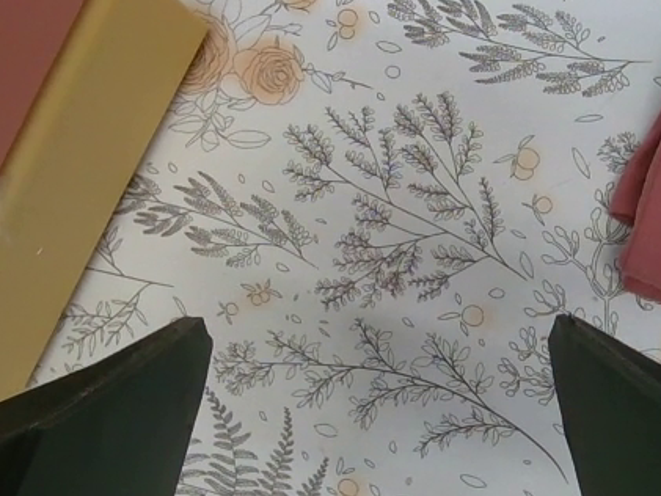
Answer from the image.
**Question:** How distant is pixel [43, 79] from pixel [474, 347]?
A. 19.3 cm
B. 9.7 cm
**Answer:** A.

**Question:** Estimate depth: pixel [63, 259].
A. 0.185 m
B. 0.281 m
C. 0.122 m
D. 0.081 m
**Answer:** B.

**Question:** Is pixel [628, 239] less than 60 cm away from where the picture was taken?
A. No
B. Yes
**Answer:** B.

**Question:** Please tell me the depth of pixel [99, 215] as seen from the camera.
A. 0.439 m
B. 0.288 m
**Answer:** B.

